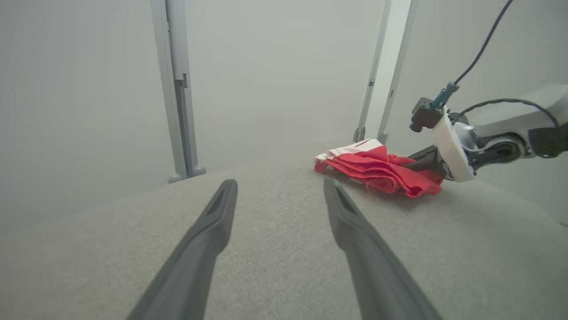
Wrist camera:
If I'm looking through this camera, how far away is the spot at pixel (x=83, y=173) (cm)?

The camera is 45.1 cm from the spot at pixel (x=83, y=173).

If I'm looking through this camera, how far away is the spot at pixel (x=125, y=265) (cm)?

The camera is 18.1 cm from the spot at pixel (x=125, y=265).

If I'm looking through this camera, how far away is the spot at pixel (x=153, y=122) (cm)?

The camera is 51.9 cm from the spot at pixel (x=153, y=122).

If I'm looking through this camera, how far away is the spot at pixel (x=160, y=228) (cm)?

The camera is 22.7 cm from the spot at pixel (x=160, y=228).

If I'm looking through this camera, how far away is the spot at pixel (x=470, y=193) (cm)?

The camera is 35.8 cm from the spot at pixel (x=470, y=193).

